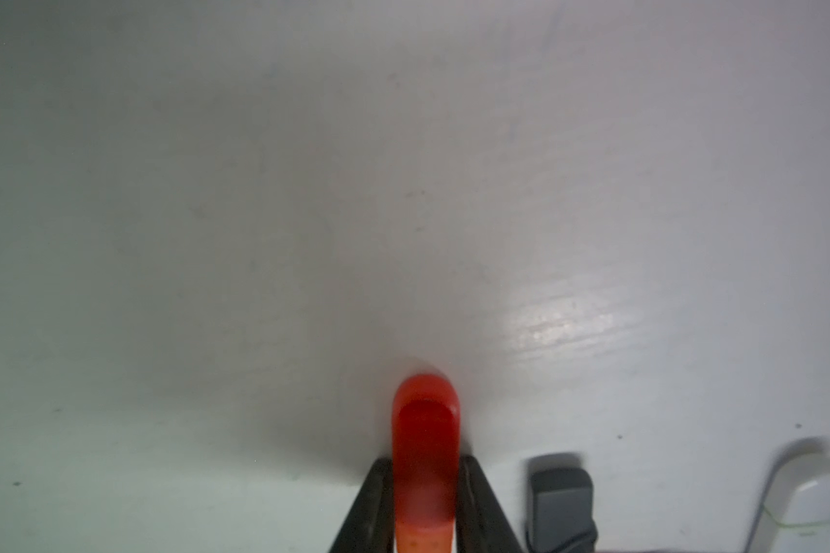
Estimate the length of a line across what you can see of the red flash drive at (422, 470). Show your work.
Physical size ~ 1.6 cm
Edges: (393, 470), (457, 470)
Size in pixels = 457 - 393 = 64 px
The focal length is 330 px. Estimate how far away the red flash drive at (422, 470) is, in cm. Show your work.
Depth = focal length * physical size / size in pixels = 330 * 1.6 / 64 = 8.2 cm
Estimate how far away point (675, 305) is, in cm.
7.3
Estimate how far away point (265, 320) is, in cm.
7.4
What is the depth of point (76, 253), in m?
0.066
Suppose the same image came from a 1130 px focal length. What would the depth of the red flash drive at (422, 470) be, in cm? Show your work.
Depth = focal length * physical size / size in pixels = 1130 * 1.6 / 64 = 28.2 cm
